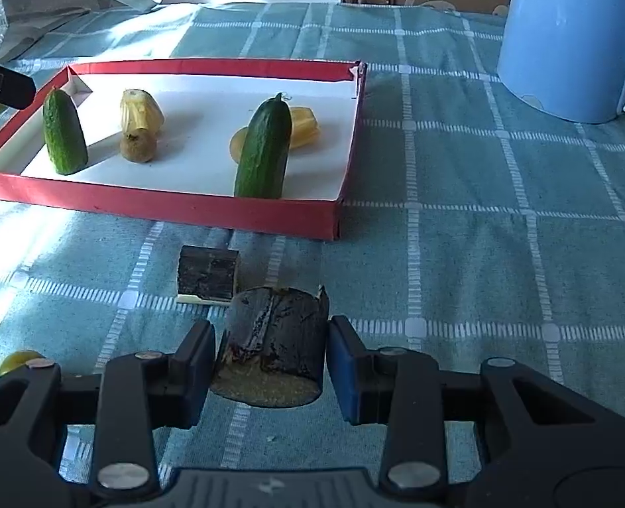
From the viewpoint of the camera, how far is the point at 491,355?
27.3cm

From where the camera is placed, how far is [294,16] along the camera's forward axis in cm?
59.3

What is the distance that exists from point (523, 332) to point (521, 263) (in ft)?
0.181

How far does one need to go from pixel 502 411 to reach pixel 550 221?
1.006 feet

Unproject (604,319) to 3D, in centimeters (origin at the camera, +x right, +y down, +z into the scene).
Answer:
(19.3, 4.6, 28.6)

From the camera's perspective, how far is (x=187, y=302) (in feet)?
0.975

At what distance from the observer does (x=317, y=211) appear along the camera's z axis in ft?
1.023

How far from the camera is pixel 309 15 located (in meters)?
0.591

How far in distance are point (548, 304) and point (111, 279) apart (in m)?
0.288

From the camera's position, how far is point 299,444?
0.243 m

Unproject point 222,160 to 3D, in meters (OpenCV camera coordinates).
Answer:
(-0.072, -0.075, 0.388)

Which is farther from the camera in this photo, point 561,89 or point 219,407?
point 561,89

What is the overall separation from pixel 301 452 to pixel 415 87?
36.2 centimetres

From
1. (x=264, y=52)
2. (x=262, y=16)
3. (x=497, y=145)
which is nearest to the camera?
(x=497, y=145)

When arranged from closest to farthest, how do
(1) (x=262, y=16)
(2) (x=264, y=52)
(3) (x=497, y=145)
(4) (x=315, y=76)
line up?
(3) (x=497, y=145) < (4) (x=315, y=76) < (2) (x=264, y=52) < (1) (x=262, y=16)

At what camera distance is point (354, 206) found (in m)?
0.357

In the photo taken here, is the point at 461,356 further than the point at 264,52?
No

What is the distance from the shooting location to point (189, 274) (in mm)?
278

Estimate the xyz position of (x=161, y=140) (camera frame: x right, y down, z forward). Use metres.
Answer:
(-0.130, -0.098, 0.407)

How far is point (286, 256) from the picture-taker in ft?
1.070

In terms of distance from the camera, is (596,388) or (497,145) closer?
(596,388)

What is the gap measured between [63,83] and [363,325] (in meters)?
0.402

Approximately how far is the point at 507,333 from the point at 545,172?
0.561ft
